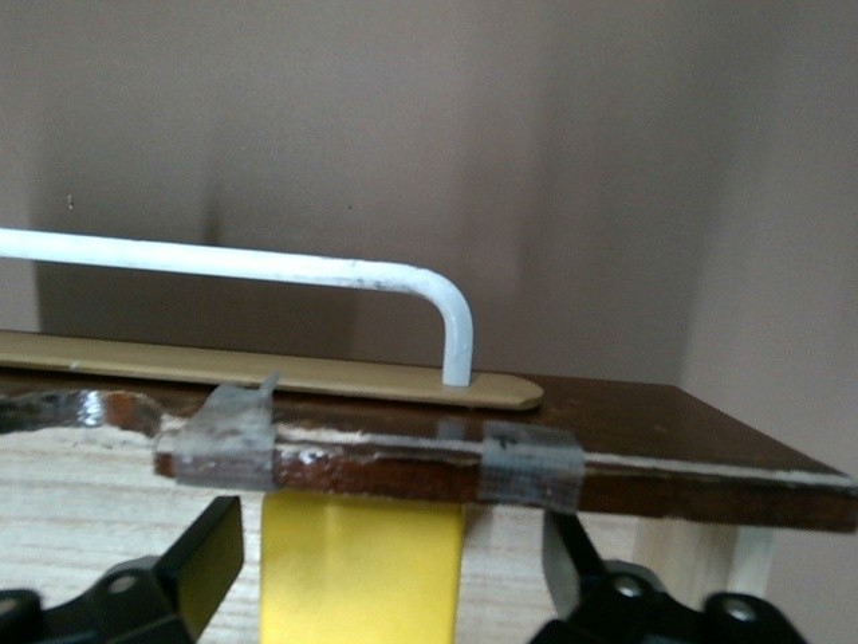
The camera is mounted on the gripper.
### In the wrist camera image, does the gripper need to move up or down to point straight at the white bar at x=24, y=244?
The answer is up.

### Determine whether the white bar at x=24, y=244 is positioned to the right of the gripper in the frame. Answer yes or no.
no

